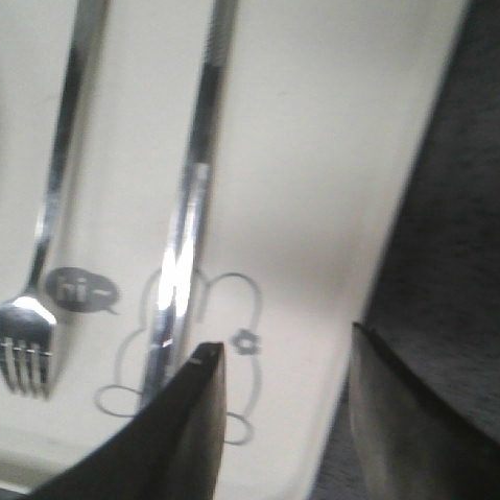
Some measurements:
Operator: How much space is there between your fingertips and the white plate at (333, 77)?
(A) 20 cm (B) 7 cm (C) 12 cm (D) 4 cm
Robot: (C)
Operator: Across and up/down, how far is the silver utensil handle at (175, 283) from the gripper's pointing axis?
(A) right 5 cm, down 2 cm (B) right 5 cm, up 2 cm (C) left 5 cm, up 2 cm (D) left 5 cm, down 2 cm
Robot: (D)
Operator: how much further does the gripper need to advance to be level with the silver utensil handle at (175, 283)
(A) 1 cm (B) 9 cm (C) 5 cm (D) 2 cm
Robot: (B)
